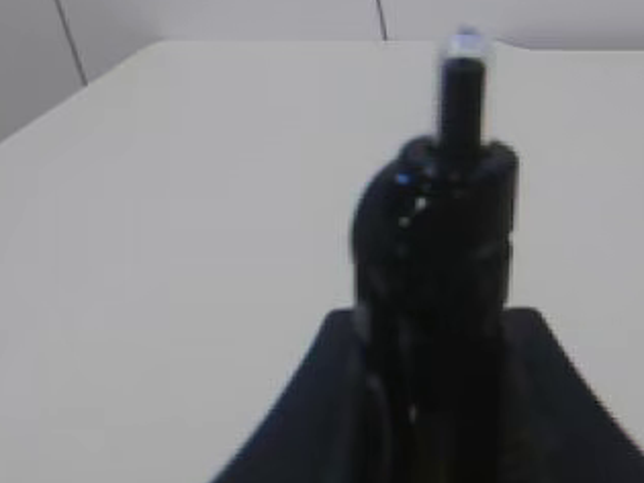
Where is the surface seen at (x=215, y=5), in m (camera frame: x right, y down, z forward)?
(-0.121, -0.266, 1.132)

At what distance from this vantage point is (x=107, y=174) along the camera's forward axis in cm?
90.4

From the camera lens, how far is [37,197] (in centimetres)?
89.3

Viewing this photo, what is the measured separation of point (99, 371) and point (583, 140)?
385 millimetres

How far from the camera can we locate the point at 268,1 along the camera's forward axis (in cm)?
109.2

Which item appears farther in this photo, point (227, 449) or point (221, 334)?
point (221, 334)

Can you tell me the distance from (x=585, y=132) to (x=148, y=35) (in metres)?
0.625

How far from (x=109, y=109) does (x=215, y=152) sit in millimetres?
203

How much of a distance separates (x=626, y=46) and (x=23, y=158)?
0.577m

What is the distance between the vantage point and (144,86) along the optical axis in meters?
1.075

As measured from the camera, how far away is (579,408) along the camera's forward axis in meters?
0.092

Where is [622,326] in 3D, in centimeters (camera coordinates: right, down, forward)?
(17.0, 4.9, 56.3)

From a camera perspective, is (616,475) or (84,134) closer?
(616,475)

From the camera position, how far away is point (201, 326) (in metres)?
0.666

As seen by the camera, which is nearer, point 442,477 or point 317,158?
point 442,477

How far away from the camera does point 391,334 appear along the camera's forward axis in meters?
0.098

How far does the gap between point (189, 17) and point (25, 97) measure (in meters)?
0.323

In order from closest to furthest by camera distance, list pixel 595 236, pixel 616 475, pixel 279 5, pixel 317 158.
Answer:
1. pixel 616 475
2. pixel 595 236
3. pixel 317 158
4. pixel 279 5

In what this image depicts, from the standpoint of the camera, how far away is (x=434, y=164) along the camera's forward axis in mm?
91

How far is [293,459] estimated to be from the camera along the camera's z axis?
0.281ft

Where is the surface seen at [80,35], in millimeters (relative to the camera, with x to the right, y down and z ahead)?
(-296, -254, 1259)

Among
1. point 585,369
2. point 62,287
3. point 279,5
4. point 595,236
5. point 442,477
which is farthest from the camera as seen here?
point 279,5

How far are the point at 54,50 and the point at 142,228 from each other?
1.893 ft
